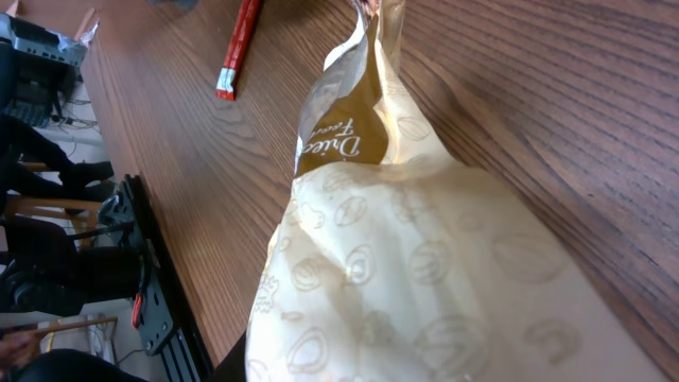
range delta pixel (221, 314) minus pixel (519, 57) = 5.6 in
pixel (349, 31)–pixel (646, 76) distance = 8.5 in
depth reading for pixel (143, 88) = 21.0 in
lens-to-pixel (349, 31) distance = 12.1 in
